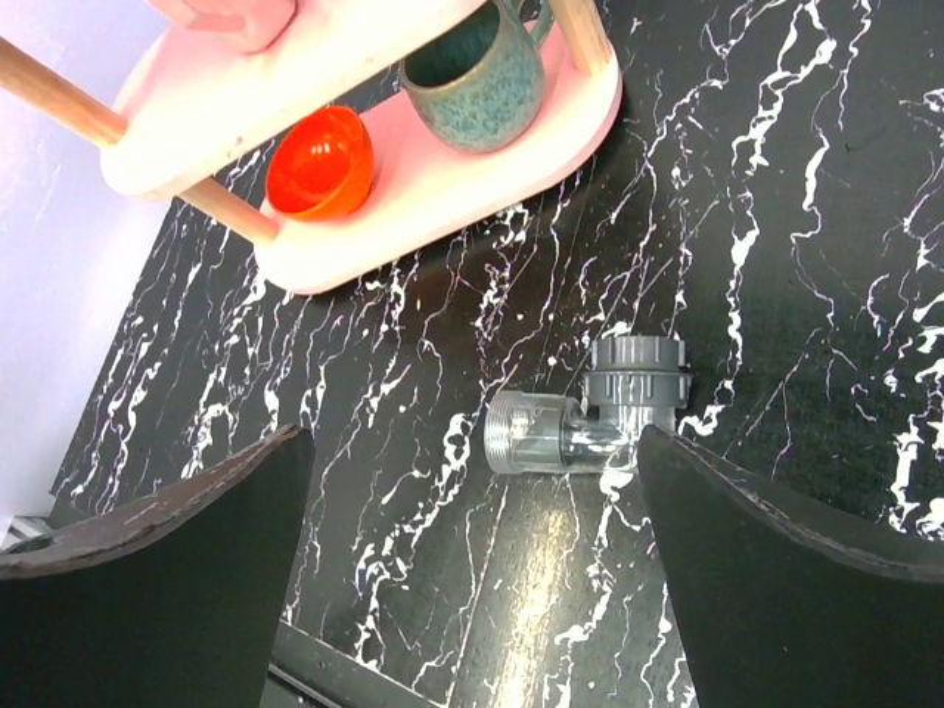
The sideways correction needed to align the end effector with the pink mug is 14.5 centimeters left.
